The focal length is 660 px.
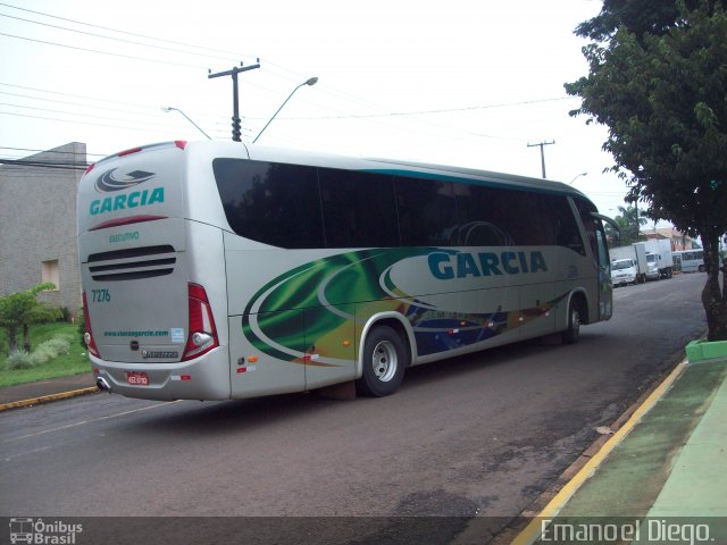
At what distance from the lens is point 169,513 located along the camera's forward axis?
5305 millimetres

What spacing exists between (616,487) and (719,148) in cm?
689

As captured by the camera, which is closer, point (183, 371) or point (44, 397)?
point (183, 371)

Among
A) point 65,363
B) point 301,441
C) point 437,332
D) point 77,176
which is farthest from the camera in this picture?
point 77,176

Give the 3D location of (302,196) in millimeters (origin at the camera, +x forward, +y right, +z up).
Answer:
(8828, -808, 1004)

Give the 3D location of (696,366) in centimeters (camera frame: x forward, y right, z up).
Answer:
(1028, 516, -145)

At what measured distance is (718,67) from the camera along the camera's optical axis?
10.2 metres

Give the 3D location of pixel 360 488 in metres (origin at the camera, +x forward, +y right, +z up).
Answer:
(5.75, -0.02, -1.87)

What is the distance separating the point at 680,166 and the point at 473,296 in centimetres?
394

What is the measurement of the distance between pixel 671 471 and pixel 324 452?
3.32 m

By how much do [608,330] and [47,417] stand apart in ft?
43.3

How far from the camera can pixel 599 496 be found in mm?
5094

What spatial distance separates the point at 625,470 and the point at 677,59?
23.9 feet

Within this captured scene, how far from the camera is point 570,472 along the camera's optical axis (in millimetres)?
5973

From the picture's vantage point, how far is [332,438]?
7.53 metres

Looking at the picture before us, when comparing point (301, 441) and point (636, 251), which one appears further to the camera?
point (636, 251)

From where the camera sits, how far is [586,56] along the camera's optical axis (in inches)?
481

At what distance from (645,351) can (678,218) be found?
8.97ft

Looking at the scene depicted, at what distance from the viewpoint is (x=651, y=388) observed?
9.51 metres

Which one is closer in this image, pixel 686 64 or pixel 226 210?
pixel 226 210

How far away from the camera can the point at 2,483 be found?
649cm

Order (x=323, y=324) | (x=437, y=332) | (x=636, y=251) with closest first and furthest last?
(x=323, y=324) → (x=437, y=332) → (x=636, y=251)

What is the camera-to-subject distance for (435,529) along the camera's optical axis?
191 inches
